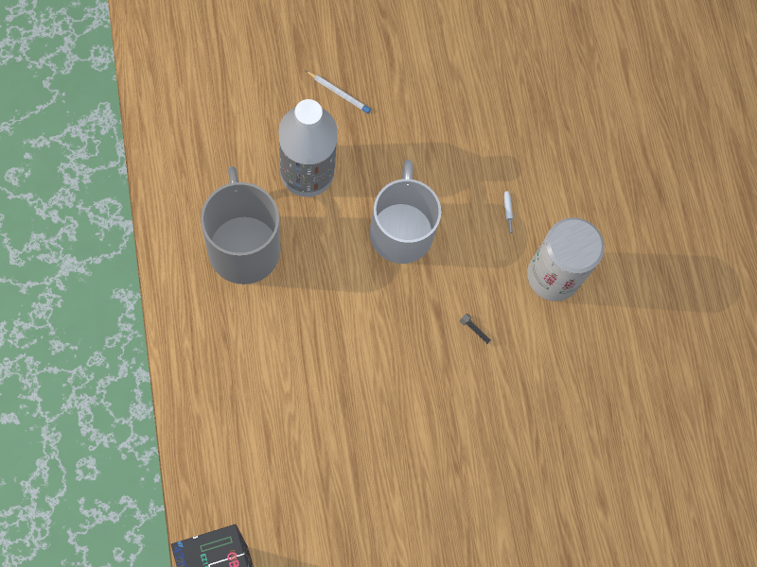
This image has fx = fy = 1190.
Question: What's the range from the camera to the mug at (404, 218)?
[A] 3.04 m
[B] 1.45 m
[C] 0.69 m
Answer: B

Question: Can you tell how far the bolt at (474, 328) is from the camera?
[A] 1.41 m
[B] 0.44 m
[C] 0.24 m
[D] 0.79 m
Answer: A

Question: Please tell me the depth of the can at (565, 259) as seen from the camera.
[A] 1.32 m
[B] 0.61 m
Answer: A

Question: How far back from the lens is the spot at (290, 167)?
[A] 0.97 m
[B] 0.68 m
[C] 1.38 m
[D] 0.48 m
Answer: C

